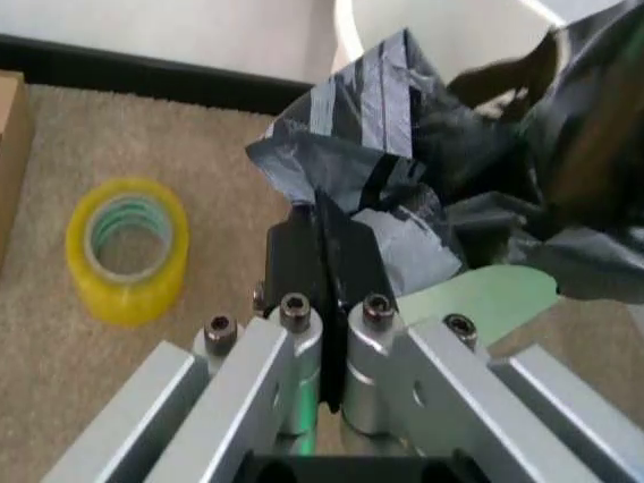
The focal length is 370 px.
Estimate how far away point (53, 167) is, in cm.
41.1
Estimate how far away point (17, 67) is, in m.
0.420
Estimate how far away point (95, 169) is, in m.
0.421
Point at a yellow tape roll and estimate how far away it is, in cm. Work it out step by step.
Pixel: (130, 301)
Endpoints: (66, 251), (187, 251)
Apparent size = 187 - 66 = 121 px
Actual size ≈ 11.6 cm
Depth = focal length · actual size / apparent size = 370 · 11.6 / 121 = 35.5 cm
